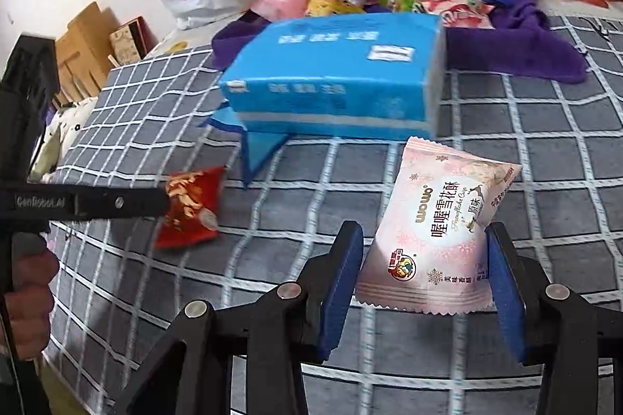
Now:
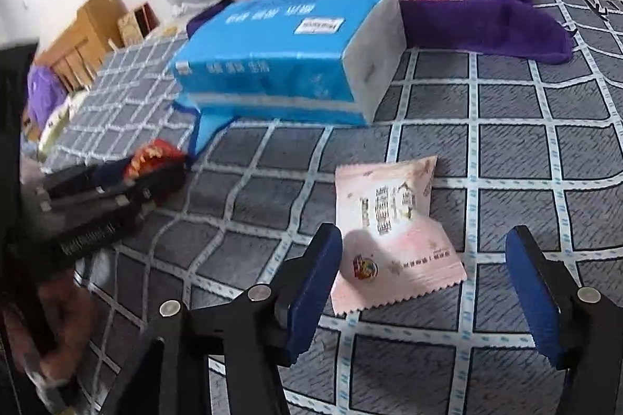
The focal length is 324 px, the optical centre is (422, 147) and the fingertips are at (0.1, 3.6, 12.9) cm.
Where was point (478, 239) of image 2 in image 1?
[541, 229]
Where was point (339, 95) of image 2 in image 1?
[412, 116]
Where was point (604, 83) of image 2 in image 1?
[616, 99]
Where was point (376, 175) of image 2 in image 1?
[459, 185]
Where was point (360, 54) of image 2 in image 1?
[432, 80]
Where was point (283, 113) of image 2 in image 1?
[344, 131]
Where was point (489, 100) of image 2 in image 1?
[528, 116]
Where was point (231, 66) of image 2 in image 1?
[301, 87]
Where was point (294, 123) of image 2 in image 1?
[356, 140]
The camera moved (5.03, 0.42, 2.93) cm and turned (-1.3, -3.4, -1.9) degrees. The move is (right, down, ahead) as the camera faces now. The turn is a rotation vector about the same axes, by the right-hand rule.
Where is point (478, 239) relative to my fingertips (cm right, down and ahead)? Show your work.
In image 1: (541, 229)
Lens distortion: too large to triangulate
Estimated depth ≈ 13.4 cm
Right of the camera ≈ 2.4 cm
Down from the camera ≈ 4.0 cm
From the fingertips = (right, down, depth) - fingertips = (2.4, 4.0, 13.4) - (0.1, 3.6, 12.9) = (2.3, 0.4, 0.5) cm
Is that point where the fingertips would close? maybe
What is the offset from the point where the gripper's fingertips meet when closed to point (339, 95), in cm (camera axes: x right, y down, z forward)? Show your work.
In image 1: (412, 116)
Lens distortion: small
Corrected for the turn = (412, 116) rotated by (1.3, 3.4, 1.9) degrees = (432, 109)
Parallax in x = 432 - 339 = 93 px
Pixels from centre = 432 - 422 = 10 px
Depth = (focal length * move right - pixels from centre * move ahead) / parallax = (324 * 5.03 - 10 * 2.93) / 93 = (1629.72 - 29.3) / 93 = 1600.42 / 93 = 17.2 cm
Right of the camera ≈ -4.6 cm
Down from the camera ≈ -2.8 cm
From the fingertips = (right, down, depth) - fingertips = (-4.6, -2.8, 17.2) - (0.1, 3.6, 12.9) = (-4.7, -6.4, 4.3) cm
Is that point where the fingertips would close? no
